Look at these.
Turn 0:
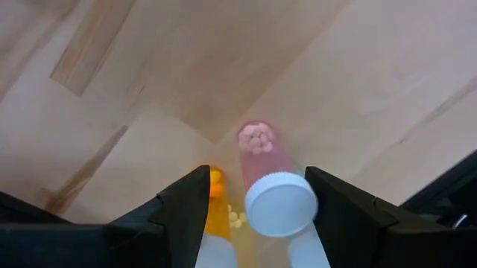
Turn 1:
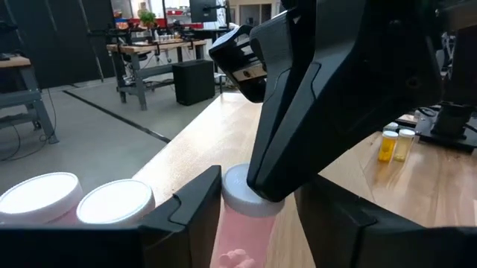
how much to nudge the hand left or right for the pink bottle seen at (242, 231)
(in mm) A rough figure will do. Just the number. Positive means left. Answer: 9
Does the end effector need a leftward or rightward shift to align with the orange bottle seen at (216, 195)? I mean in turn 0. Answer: left
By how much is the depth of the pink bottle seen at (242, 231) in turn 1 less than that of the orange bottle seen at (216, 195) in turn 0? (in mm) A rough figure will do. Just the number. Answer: 56
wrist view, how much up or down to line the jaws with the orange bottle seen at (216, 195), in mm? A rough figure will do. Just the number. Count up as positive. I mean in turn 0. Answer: -30
